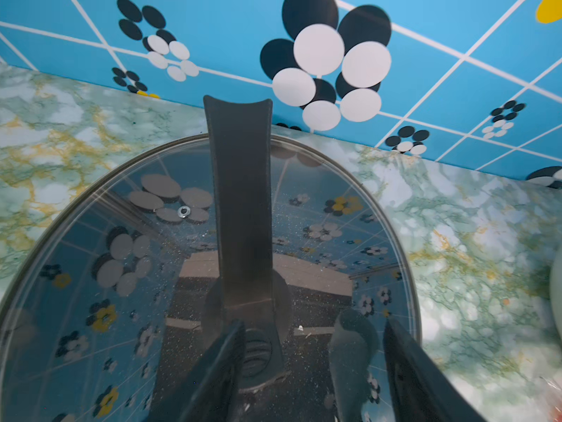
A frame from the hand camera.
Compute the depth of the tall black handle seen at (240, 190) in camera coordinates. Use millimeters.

Roughly 148 mm.

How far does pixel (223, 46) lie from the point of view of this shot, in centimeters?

Roughly 26.3 cm.

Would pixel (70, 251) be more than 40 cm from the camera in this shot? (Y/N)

N.

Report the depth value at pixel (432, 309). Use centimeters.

Roughly 30.8 cm.

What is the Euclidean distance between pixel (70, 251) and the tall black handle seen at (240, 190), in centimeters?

Roughly 15.2 cm.

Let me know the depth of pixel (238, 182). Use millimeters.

Roughly 148 mm.

